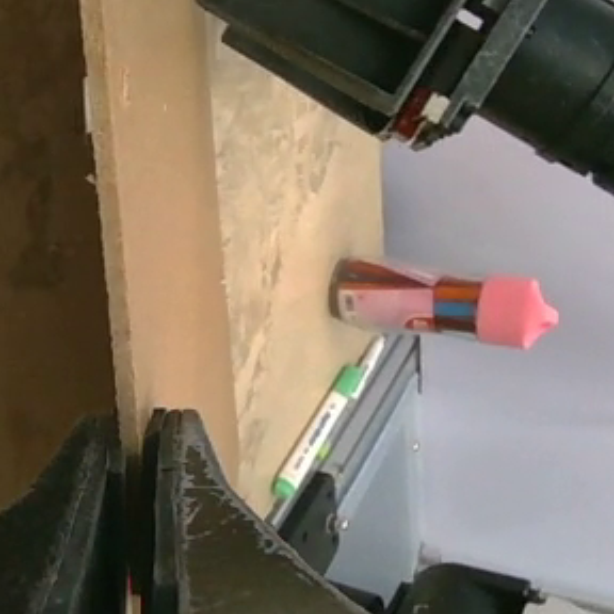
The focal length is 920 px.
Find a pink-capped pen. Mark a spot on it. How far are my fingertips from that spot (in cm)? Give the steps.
Where the fingertips would meet: at (144, 428), depth ≈ 14.8 cm
Pink-capped pen: at (448, 303), depth ≈ 55.2 cm
Forward = object depth − fingertip depth = 55.2 − 14.8 = 40.4 cm
Right of the fingertips ≈ 16.2 cm
Down from the fingertips ≈ -0.7 cm
Straight-line distance = √(forward² + right² + down²) = √(40.4² + 16.2² + (-0.7)²) = 43.5 cm
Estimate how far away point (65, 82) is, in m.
0.330
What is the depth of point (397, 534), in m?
0.785
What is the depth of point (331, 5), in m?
0.303
